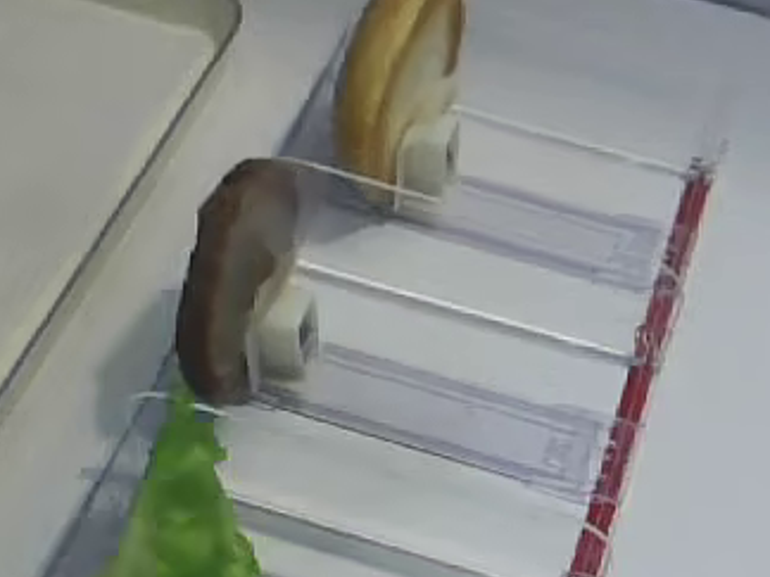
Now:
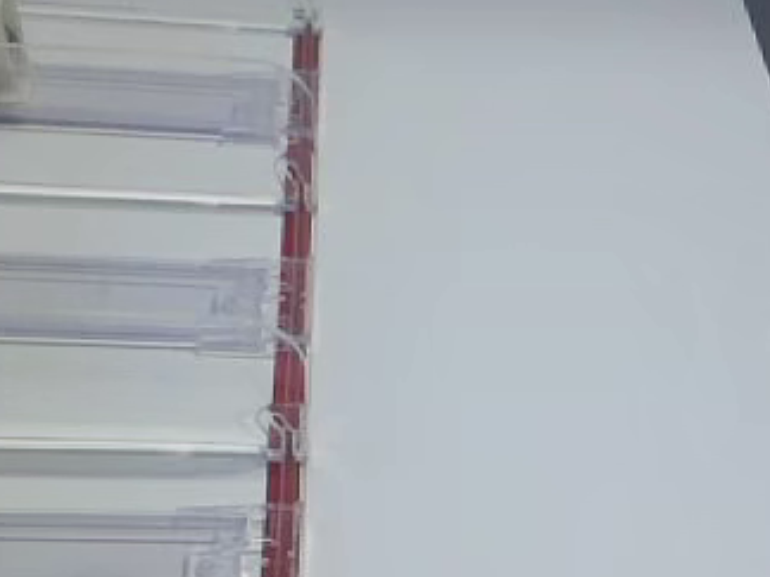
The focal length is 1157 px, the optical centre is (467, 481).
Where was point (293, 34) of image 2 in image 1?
[686, 179]
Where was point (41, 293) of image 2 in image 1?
[418, 401]
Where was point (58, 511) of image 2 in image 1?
out of view
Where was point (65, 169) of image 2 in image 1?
[462, 284]
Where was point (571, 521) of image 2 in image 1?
out of view
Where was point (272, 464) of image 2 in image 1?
out of view
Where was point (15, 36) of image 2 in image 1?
[452, 157]
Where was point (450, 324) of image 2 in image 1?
[747, 513]
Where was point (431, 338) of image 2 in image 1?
[726, 523]
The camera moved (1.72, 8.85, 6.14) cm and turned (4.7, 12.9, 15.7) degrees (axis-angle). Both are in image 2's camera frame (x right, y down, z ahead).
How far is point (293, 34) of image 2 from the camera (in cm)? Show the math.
In image 1: (686, 179)
Lens distortion: small
Corrected for the turn = (686, 179) rotated by (-4.7, -12.9, -15.7) degrees = (350, 269)
Parallax in y = 269 − 34 = 235 px
Pixels from centre = 269 − 481 = -212 px
Depth = (focal length × move down − pixels from centre × move ahead) / parallax = (1157 × 8.85 − (-212) × 6.14) / 235 = (10239.45 − (-1301.68)) / 235 = 11541.13 / 235 = 49.1 cm
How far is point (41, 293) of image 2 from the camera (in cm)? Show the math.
In image 1: (418, 401)
Lens distortion: small
Corrected for the turn = (418, 401) rotated by (-4.7, -12.9, -15.7) degrees = (146, 547)
Parallax in y = 547 − 293 = 254 px
Pixels from centre = 547 − 481 = 66 px
Depth = (focal length × move down − pixels from centre × move ahead) / parallax = (1157 × 8.85 − 66 × 6.14) / 254 = (10239.45 − 405.24) / 254 = 9834.21 / 254 = 38.7 cm
